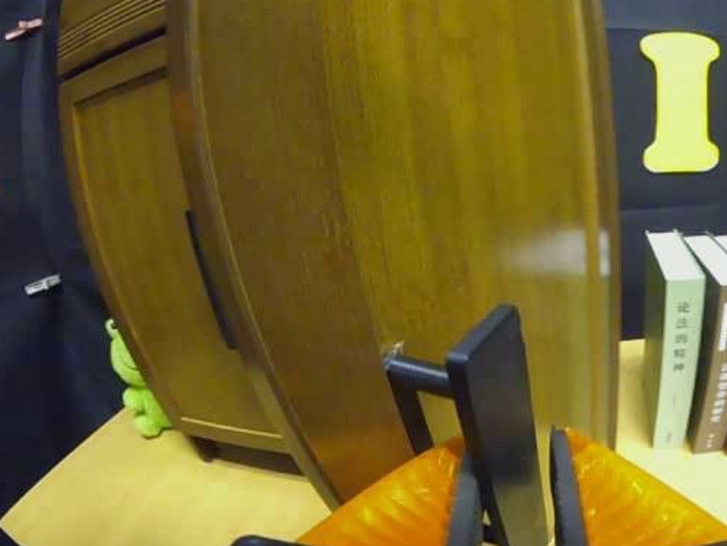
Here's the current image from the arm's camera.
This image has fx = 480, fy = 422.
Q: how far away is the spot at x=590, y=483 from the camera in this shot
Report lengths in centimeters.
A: 10.0 cm.
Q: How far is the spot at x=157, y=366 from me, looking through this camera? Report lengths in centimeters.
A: 55.8 cm.
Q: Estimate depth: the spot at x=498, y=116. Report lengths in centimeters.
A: 19.1 cm.
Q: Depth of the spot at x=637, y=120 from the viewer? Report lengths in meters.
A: 0.705 m.
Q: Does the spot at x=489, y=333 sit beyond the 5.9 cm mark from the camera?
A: Yes.
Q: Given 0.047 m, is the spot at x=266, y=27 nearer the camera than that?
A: No.
